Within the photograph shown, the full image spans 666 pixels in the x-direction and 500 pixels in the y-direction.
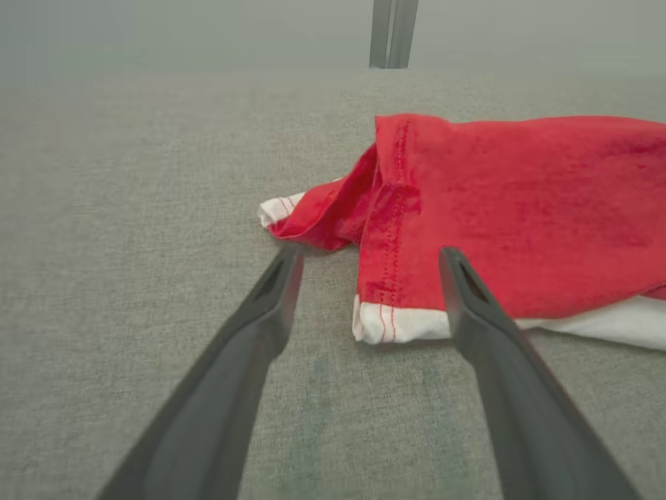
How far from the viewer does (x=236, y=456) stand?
0.066 meters

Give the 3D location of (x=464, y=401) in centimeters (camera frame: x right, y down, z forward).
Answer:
(5.8, 6.6, 14.6)

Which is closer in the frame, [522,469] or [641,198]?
[522,469]

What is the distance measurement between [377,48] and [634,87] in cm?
42.5

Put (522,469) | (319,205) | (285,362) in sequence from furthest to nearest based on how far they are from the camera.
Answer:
(319,205)
(285,362)
(522,469)

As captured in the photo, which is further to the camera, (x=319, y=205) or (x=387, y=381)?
(x=319, y=205)

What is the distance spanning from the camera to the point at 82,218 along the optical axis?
0.677 ft

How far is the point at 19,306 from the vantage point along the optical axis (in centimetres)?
17.2

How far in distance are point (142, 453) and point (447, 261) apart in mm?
80

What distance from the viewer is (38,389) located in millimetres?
149

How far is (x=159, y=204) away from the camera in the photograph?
212 millimetres

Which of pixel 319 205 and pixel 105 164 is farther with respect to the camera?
pixel 105 164

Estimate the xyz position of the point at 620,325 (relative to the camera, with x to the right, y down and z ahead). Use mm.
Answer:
(138, 36, 150)

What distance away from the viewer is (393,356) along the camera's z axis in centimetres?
15.6

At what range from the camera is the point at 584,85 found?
0.347m

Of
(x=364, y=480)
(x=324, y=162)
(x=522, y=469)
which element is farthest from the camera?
(x=324, y=162)

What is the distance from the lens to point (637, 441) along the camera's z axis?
13.6 cm

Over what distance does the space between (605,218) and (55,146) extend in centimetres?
35.0

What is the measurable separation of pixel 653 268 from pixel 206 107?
12.45 inches

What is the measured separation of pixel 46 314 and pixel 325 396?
0.139 meters

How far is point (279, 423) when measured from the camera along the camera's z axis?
0.465ft

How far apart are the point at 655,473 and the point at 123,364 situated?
235mm

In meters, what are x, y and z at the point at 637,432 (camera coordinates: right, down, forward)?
(0.136, 0.082, 0.138)
